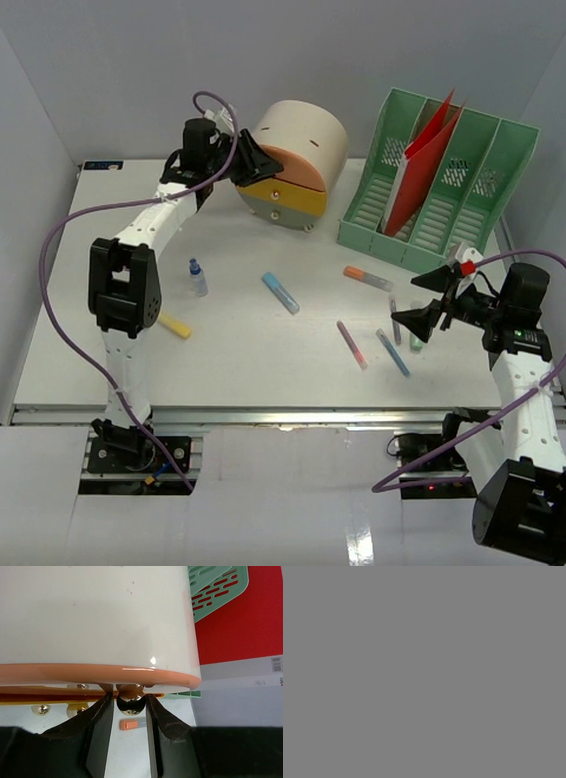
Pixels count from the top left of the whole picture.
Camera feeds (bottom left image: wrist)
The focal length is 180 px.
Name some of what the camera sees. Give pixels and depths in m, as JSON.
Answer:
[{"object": "shiny metal drawer knob", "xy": [130, 703], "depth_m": 0.135}]

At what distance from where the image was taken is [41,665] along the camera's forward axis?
8.3cm

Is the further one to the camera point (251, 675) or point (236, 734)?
point (251, 675)

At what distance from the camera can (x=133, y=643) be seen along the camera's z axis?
10.0 cm

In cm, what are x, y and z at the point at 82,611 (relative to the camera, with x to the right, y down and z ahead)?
(-2.9, -3.0, 9.0)

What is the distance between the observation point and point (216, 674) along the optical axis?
34.3cm

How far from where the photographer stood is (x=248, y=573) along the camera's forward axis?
14.24 inches

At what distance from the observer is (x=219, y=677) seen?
0.339m

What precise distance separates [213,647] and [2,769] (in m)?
0.372

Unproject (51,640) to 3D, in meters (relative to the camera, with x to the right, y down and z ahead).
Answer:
(-0.042, -0.015, 0.085)

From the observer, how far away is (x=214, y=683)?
34.6 centimetres

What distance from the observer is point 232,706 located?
28.60 inches

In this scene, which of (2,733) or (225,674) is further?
(225,674)

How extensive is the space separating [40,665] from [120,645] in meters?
0.040

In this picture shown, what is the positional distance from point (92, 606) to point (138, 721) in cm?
39.2

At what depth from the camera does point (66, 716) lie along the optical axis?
31.7 cm

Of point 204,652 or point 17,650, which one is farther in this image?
point 204,652

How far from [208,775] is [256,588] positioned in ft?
1.333
